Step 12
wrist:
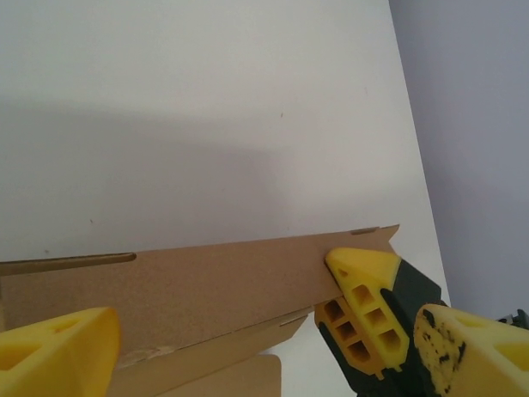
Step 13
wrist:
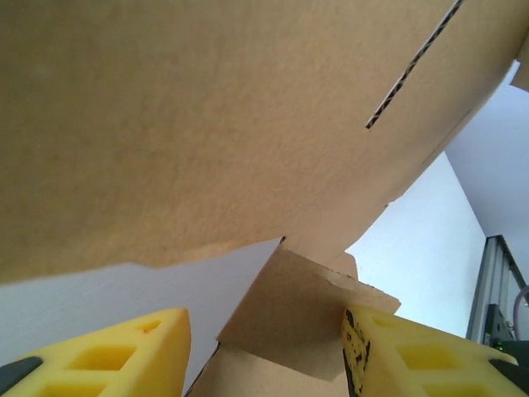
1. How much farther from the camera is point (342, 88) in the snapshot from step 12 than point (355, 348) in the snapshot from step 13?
388 mm.
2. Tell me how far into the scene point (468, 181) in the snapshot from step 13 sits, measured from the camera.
685 mm.
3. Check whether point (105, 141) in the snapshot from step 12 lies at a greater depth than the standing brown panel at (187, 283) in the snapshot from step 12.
Yep.
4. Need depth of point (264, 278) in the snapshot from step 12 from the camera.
161 mm.
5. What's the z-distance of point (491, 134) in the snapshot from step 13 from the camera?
634 mm.
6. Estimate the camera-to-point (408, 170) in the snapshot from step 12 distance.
588 mm.
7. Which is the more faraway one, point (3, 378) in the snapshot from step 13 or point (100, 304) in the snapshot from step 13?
Point (100, 304) in the snapshot from step 13.
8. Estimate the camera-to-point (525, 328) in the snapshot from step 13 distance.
626 mm.
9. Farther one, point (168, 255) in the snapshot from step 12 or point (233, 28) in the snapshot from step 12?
Point (233, 28) in the snapshot from step 12.
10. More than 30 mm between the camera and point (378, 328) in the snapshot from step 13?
Yep.
